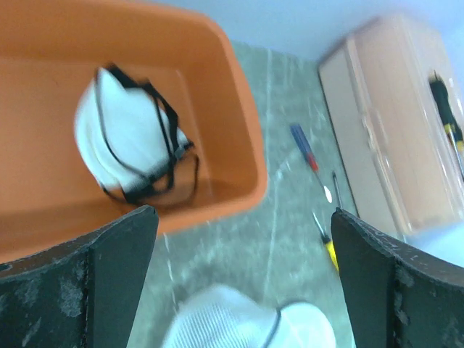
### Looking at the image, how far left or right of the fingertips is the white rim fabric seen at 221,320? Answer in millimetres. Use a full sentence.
Laterally, the white rim fabric seen at 221,320 lies away from the gripper tips by 33 millimetres to the left.

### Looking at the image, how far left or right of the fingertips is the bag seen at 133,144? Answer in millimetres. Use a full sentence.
Laterally, the bag seen at 133,144 lies away from the gripper tips by 144 millimetres to the left.

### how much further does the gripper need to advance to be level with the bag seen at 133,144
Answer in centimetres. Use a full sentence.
The gripper's remaining advance to be level with the bag seen at 133,144 is 18.7 centimetres.

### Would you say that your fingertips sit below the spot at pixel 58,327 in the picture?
No.

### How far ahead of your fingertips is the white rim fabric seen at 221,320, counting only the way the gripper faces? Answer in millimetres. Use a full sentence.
Looking down the gripper's axis, the fingertips are behind the white rim fabric seen at 221,320 by 16 millimetres.

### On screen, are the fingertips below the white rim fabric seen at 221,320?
No.

